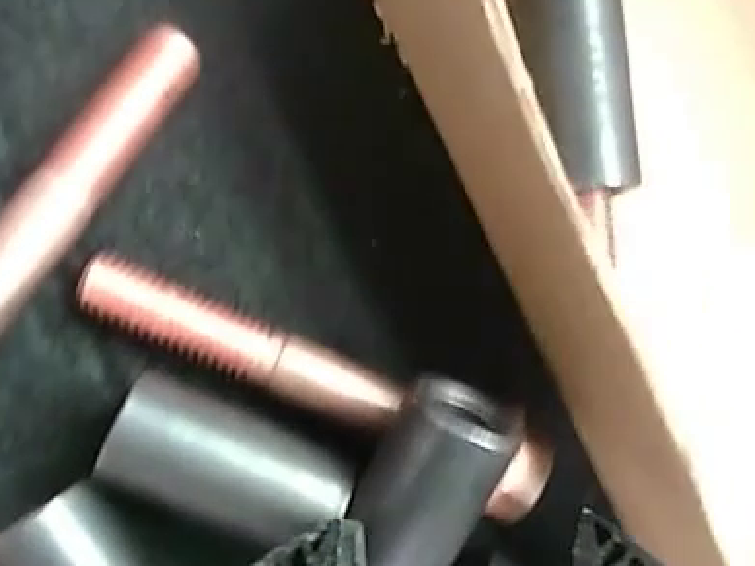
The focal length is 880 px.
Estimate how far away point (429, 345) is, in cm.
13.9
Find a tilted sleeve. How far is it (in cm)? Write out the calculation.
Position in the image: (431, 481)
Opposite edges: (364, 475), (469, 534)
Size in the image = √((469 − 364)² + (534 − 475)²) = 120 px
Physical size ≈ 1.7 cm
Depth = focal length × physical size ÷ size in the image = 880 × 1.7 ÷ 120 = 12.5 cm
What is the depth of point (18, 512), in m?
0.12
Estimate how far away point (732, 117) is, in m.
0.15
